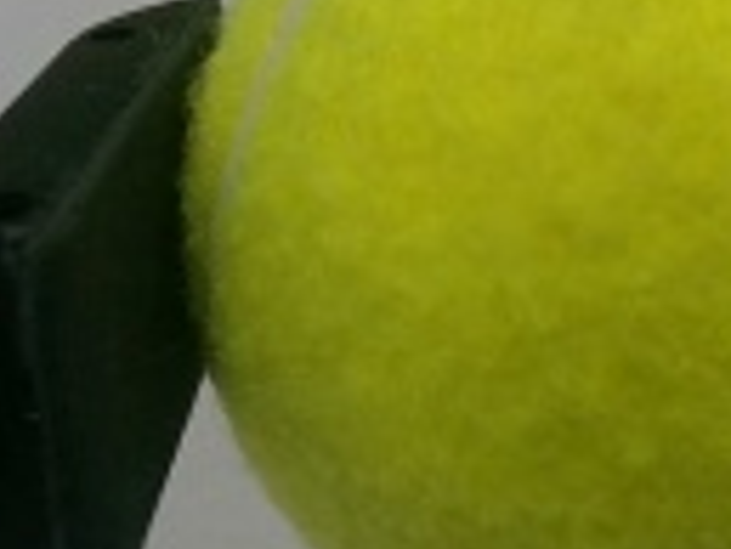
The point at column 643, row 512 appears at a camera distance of 7.6cm.
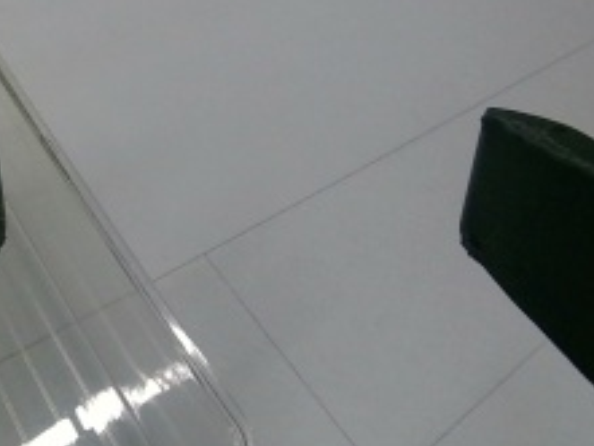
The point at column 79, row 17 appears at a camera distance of 26.0cm.
